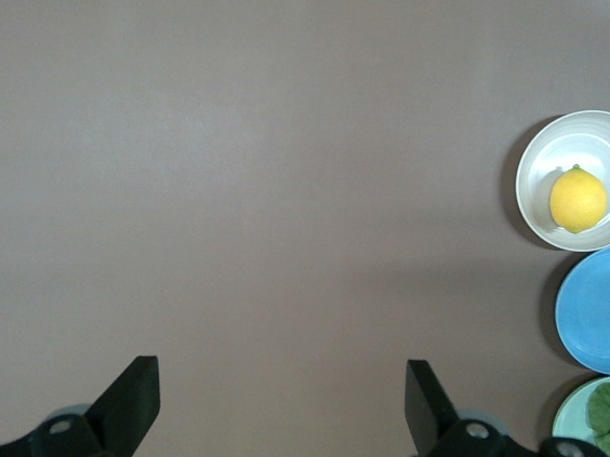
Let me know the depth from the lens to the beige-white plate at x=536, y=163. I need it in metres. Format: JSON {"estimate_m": 0.590}
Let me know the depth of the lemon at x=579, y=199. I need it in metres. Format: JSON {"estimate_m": 0.545}
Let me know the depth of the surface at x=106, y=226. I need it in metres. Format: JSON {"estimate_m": 0.627}
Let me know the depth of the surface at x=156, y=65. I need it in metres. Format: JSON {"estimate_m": 0.595}
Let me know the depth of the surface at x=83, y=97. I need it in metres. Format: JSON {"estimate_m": 0.604}
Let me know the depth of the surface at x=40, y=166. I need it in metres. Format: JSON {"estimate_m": 0.618}
